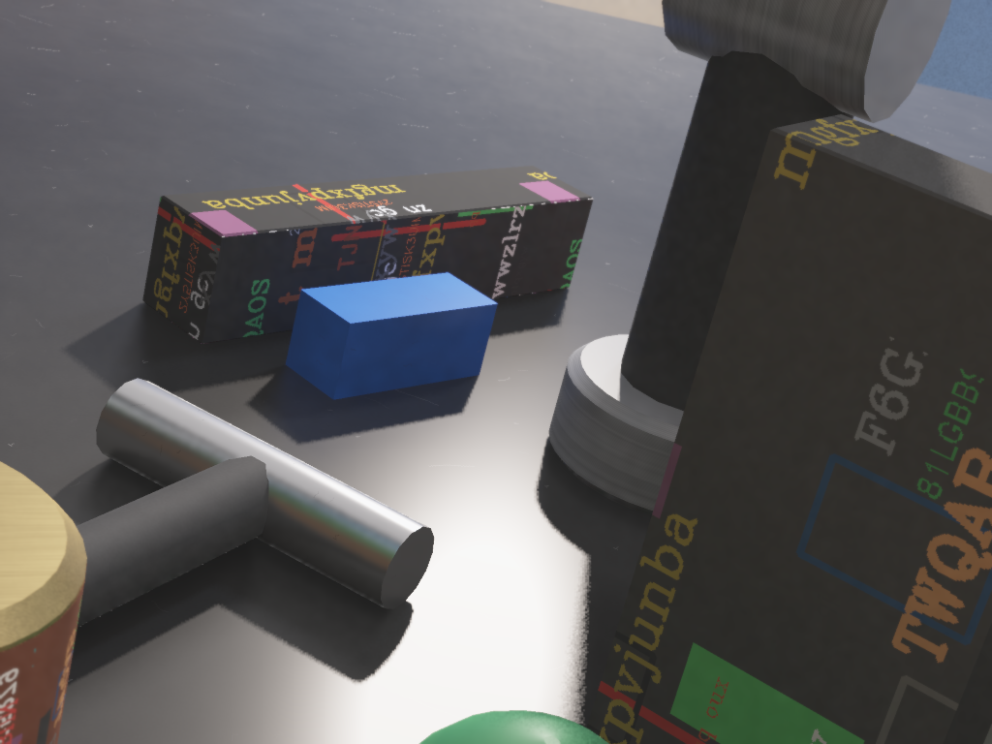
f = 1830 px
How far does the camera sit from the box located at (354, 237)? (in cm) Answer: 70.4 centimetres
what depth is the hammer located at (232, 509) at
(in cm) Answer: 52.7 centimetres
What's the range from the camera to the block located at (389, 334)? (in cm) Answer: 66.1 centimetres
the camera and the spot at pixel (528, 387) more than 100 centimetres apart? Answer: Nope
